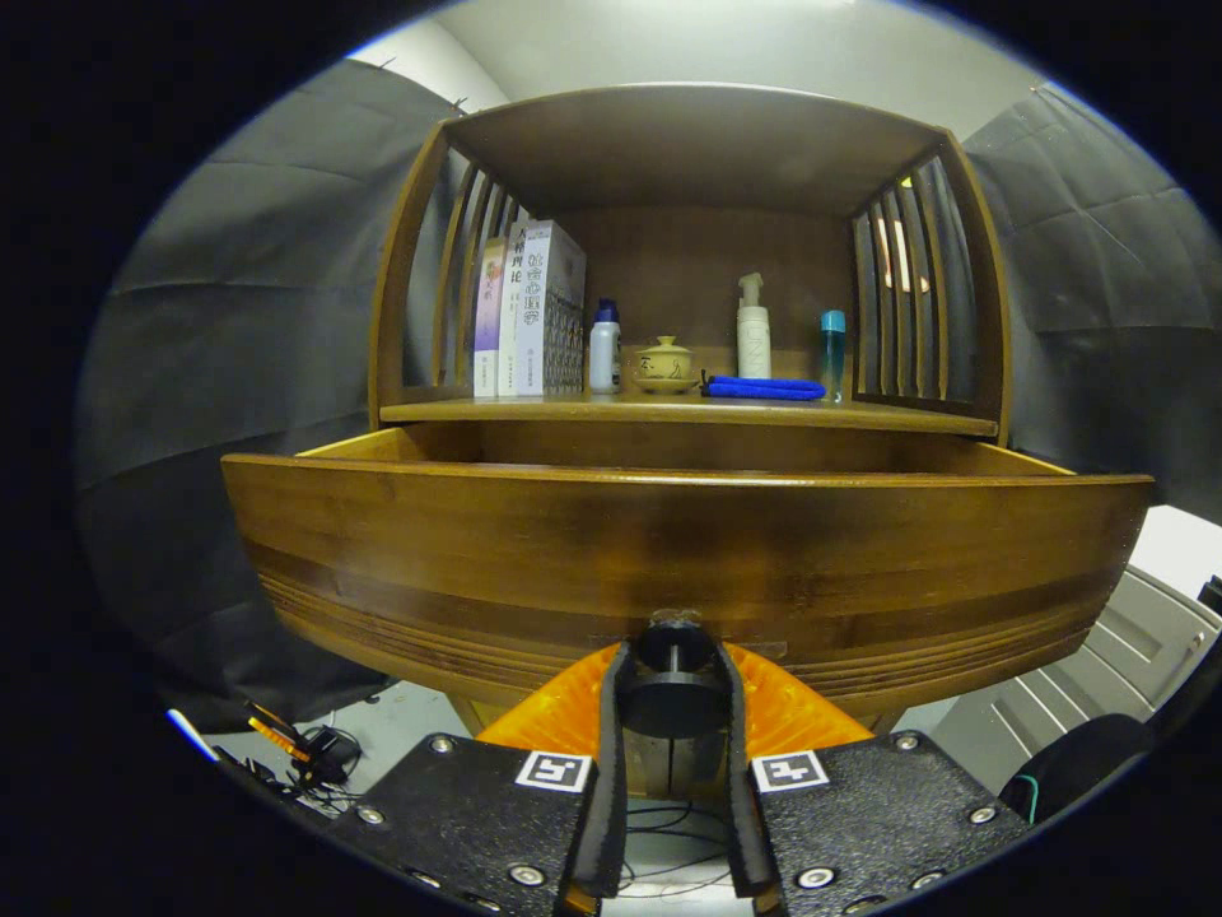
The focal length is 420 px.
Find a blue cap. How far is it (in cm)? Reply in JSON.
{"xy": [606, 311], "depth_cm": 48.9}
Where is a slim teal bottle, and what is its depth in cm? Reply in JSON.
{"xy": [834, 352], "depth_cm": 51.2}
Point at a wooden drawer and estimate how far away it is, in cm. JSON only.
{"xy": [682, 547], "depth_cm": 14.0}
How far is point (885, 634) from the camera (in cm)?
14.6
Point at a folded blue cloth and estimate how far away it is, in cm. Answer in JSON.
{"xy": [764, 387], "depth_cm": 45.7}
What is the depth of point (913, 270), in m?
0.372
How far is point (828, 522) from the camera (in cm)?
13.6
